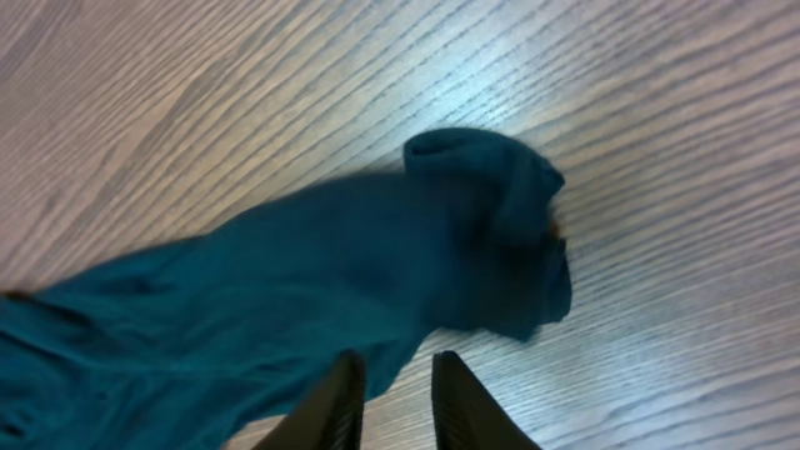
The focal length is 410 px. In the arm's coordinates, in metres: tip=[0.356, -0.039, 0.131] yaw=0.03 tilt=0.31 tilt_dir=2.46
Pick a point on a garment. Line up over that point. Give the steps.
Garment: at (170, 348)
Spot straight below the gripper: (455, 234)
Offset right in the image ≈ -0.201 m
Offset up in the image ≈ -0.099 m
Image right, in the arm's axes = (cos(yaw), sin(yaw)) = (cos(0.03), sin(0.03)) = (1.000, 0.030)
Image up, in the arm's axes = (-sin(yaw), cos(yaw)) = (-0.030, 1.000)
Move = offset right × image right + offset up × image up = -0.201 × (1.000, 0.030) + (-0.099) × (-0.030, 1.000) = (-0.198, -0.105) m
Goal = tip + move = (0.356, -0.039) + (-0.198, -0.105) = (0.158, -0.144) m
Length of the move = √((-0.198)² + (-0.105)²) = 0.224 m
Already lined up (within 0.02 m)? 0.224 ≥ 0.02, so no
